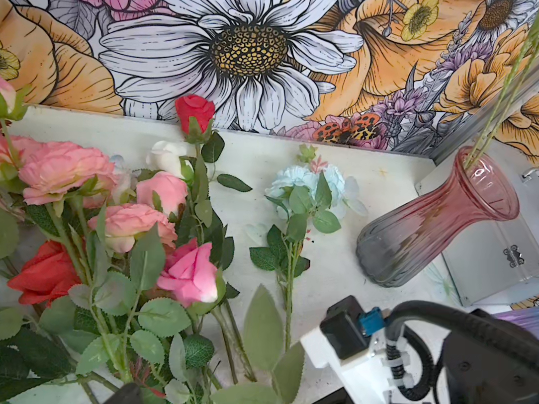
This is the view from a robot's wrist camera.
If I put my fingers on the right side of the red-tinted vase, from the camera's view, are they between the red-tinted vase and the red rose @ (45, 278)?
No.

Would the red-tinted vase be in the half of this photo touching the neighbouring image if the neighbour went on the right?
Yes.

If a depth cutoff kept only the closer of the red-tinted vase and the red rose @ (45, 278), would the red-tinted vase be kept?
No.

